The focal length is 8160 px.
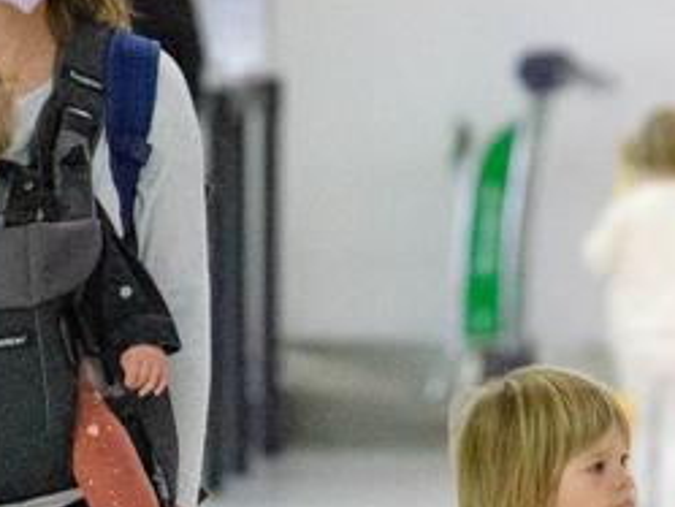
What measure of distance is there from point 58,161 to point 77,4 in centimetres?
41

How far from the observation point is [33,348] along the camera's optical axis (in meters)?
7.91

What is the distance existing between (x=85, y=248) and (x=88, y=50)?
1.00ft

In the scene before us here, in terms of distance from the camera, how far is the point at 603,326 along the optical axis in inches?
1292

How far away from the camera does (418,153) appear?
3321 centimetres

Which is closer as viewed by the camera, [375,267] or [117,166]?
[117,166]

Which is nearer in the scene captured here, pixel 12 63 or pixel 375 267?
pixel 12 63

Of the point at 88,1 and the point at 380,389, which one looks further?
the point at 380,389

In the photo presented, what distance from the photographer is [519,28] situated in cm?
3303

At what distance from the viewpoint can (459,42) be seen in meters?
33.1

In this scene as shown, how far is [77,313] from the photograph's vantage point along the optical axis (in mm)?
8019

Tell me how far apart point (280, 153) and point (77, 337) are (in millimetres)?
25366

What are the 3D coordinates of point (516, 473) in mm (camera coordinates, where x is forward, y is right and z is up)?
(8427, 185, -227)

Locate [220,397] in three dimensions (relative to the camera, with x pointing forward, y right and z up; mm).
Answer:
(28496, -407, -502)

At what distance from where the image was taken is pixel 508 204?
3109cm

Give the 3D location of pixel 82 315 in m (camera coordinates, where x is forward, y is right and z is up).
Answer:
(8.03, -0.25, -0.06)

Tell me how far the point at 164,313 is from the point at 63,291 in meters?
0.18

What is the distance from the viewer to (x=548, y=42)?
32939mm

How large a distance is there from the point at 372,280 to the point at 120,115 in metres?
25.3

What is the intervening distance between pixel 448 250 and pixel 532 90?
1.83m

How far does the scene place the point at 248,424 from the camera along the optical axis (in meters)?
30.3
